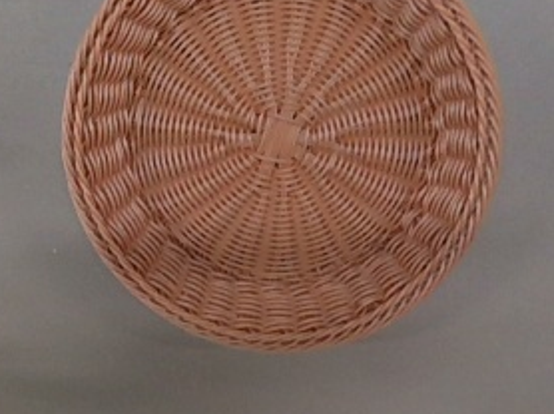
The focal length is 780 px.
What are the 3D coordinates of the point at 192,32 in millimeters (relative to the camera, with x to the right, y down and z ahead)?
(-59, -120, 549)

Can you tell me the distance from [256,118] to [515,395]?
0.302m

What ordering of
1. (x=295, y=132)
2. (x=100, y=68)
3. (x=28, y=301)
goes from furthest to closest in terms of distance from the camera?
(x=28, y=301) → (x=295, y=132) → (x=100, y=68)

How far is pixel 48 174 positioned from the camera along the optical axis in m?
0.580

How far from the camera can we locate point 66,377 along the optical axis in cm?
60.8

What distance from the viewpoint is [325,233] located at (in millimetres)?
574

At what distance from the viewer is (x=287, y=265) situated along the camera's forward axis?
578mm

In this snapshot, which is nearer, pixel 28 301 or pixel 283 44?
pixel 283 44

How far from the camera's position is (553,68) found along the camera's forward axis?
0.568m

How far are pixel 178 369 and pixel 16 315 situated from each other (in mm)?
134

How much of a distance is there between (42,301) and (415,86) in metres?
0.325

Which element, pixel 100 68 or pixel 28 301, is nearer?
pixel 100 68

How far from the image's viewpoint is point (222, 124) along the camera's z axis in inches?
22.06

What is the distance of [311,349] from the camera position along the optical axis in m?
0.547

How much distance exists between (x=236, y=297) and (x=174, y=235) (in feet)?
0.212

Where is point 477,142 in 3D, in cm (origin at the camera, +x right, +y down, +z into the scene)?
(13.5, -4.3, 52.9)

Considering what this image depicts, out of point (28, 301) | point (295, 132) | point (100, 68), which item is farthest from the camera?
point (28, 301)

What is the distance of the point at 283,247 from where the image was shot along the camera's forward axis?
0.576 metres

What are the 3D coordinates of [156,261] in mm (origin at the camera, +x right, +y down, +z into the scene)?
(-88, 40, 559)

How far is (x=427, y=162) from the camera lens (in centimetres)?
56.3

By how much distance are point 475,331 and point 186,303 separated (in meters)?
0.228

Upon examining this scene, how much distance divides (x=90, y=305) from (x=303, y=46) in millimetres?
254

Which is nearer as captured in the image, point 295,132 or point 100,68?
point 100,68
